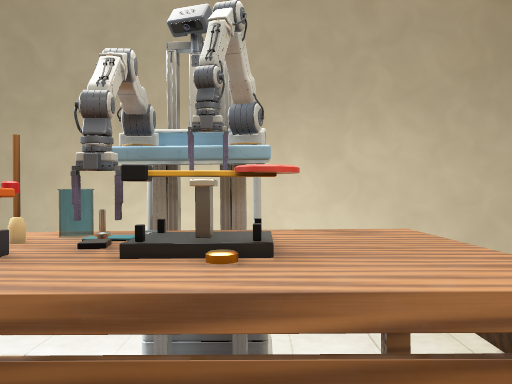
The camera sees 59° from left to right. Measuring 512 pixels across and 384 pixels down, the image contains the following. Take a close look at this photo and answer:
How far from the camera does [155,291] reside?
1.778ft

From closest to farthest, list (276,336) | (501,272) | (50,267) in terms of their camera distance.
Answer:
(501,272), (50,267), (276,336)

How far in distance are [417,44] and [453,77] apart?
465 millimetres

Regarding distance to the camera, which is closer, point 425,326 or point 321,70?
point 425,326

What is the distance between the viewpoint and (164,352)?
1.706 metres

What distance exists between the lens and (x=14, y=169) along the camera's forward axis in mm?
1093

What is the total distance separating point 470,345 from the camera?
261.2cm

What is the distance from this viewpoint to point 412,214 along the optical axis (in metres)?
4.292

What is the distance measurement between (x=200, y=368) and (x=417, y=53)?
14.324 feet

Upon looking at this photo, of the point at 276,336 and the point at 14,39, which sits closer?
the point at 276,336

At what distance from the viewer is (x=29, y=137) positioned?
14.252ft

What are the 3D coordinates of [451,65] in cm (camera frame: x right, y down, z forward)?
(186.2, -120.5, 428.9)

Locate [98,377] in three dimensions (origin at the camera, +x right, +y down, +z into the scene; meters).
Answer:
(-0.187, 0.220, 0.535)

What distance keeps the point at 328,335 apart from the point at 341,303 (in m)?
2.438

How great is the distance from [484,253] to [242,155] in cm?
81.8

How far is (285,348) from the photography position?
8.501ft

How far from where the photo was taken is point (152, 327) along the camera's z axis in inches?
21.03

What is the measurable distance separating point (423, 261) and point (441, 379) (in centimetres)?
25.5

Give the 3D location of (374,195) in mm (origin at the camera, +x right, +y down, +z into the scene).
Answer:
(1131, 33, 4297)

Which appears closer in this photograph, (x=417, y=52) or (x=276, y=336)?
(x=276, y=336)

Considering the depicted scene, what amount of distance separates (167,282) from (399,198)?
3.986 m

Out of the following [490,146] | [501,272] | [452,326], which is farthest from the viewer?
[490,146]

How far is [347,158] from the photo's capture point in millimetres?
4301
